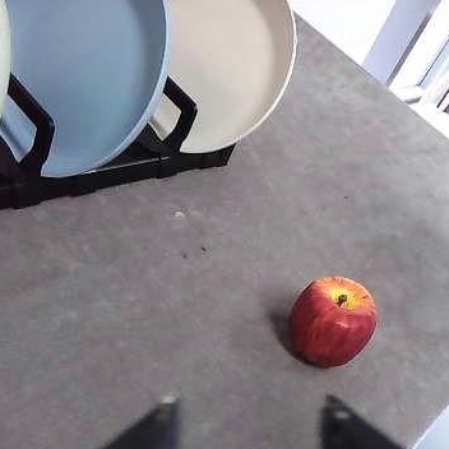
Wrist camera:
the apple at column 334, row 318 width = 3 in.
